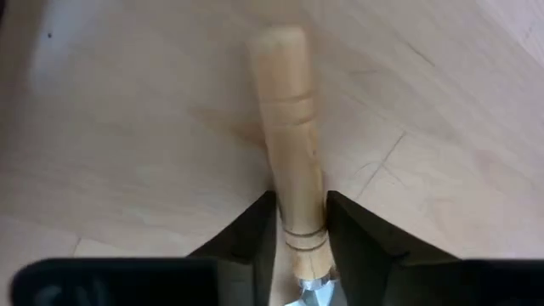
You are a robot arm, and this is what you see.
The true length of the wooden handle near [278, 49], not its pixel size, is 9 cm.
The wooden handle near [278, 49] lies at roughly 8 cm from the camera.
